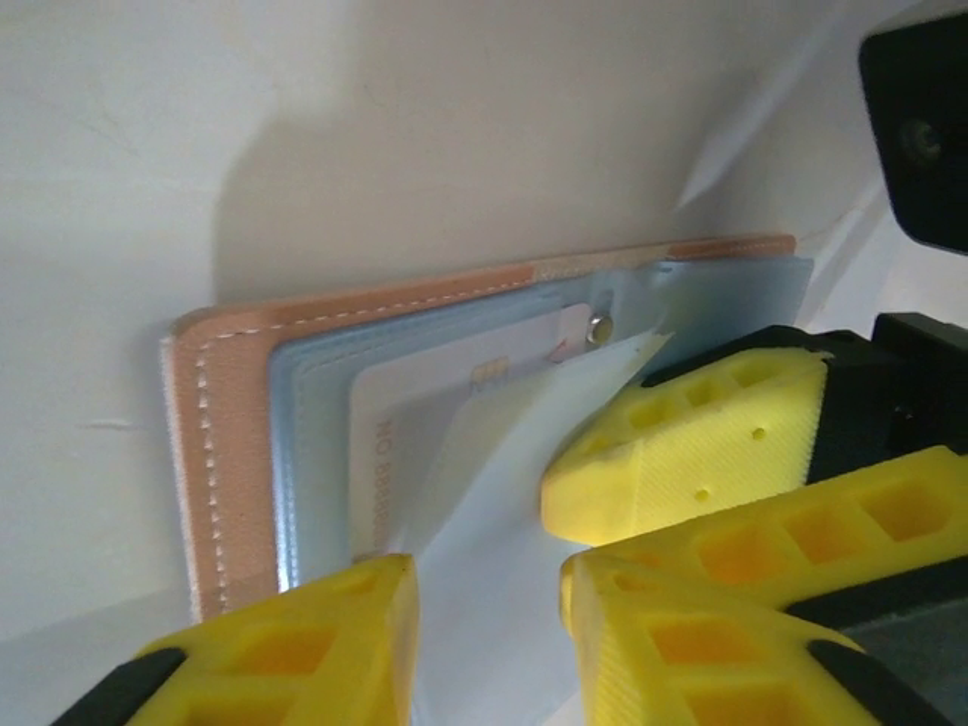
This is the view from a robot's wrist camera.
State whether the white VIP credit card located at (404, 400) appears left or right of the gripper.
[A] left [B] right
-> A
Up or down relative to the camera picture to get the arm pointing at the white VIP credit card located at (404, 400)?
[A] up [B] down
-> A
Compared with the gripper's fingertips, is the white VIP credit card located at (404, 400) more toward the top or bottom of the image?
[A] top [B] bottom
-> A
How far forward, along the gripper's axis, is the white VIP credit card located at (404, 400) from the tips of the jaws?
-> 12mm.
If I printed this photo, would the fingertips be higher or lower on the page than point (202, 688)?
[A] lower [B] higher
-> B
